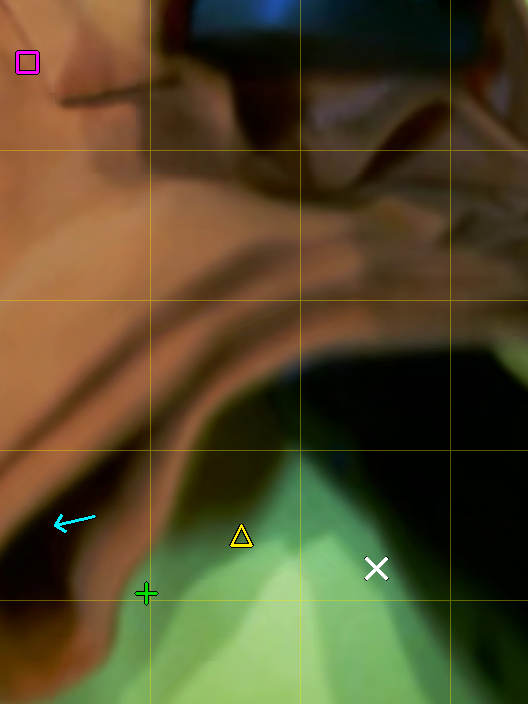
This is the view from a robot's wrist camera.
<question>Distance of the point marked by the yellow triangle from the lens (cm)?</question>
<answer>10.8 cm from the camera.</answer>
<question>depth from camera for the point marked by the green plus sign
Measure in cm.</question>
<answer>The depth is 10.5 cm.</answer>
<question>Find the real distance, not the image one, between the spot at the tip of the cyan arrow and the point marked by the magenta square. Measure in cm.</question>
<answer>It's about 10.5 cm.</answer>
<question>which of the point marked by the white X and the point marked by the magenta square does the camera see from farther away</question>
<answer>Probably the point marked by the magenta square.</answer>
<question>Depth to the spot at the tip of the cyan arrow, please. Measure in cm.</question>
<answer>It's about 9.9 cm away.</answer>
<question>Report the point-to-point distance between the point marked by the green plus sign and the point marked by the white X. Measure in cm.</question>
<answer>~3.3 cm</answer>
